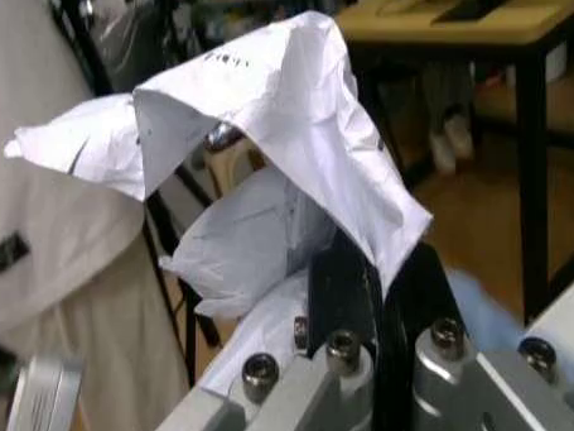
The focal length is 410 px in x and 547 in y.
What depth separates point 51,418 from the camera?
0.643 feet

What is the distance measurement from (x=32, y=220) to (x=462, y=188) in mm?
1826

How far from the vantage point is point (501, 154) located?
2.011 m

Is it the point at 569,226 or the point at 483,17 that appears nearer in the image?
the point at 483,17

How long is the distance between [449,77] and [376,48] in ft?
2.182

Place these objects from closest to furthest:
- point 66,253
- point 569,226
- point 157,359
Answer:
point 66,253
point 157,359
point 569,226

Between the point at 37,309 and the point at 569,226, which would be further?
the point at 569,226

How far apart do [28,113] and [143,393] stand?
390mm

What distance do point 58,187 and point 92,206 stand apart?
0.046m

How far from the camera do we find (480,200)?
1.829 meters

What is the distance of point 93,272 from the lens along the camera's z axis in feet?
2.061

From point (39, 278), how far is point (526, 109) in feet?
3.404

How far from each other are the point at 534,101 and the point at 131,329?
963mm

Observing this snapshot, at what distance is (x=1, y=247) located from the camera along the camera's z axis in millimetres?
594

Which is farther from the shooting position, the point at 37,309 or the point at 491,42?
the point at 491,42

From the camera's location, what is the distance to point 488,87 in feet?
7.847

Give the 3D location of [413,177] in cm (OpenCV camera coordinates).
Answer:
(65.3, -14.7, 205.1)

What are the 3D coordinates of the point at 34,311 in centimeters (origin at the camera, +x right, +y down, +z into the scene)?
(-36.5, 10.5, 61.5)

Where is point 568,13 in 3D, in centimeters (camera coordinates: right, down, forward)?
(66.5, -35.9, 90.9)

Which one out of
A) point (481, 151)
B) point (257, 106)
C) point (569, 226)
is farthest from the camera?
point (481, 151)

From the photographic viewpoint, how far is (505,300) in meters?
1.381

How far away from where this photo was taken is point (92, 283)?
0.651 metres

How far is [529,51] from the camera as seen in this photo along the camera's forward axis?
90.0 cm
